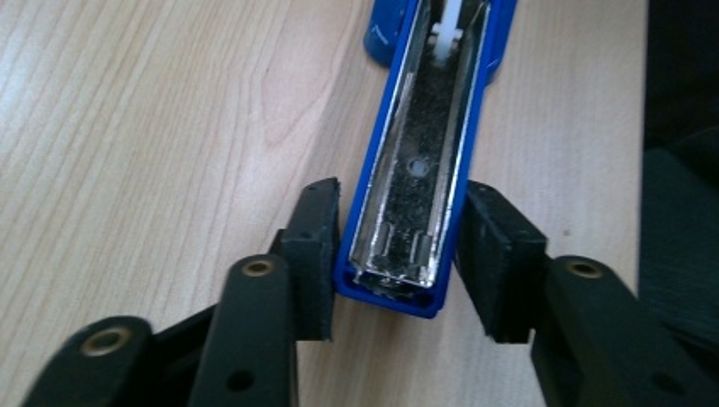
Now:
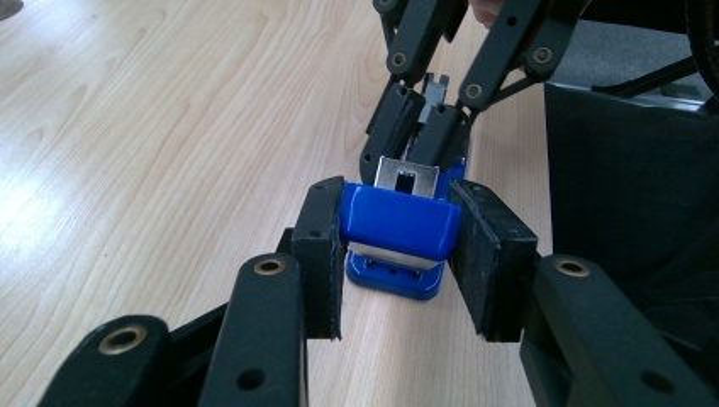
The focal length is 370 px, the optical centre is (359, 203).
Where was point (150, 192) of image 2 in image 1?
out of view
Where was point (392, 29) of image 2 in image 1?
out of view
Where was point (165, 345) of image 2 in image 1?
on the gripper
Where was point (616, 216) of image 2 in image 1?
[691, 25]
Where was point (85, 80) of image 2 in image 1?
out of view
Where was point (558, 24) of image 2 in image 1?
moved
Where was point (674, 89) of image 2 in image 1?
out of view
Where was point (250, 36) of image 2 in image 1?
out of view
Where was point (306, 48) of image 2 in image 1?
out of view
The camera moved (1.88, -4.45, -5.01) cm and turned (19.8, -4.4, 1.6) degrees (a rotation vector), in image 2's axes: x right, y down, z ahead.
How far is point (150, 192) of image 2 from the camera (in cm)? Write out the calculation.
Same point in image 1: out of view, so can't triangulate
Depth ~ 22.9 cm
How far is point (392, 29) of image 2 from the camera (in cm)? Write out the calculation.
Same point in image 1: out of view, so can't triangulate
Depth ~ 14.6 cm
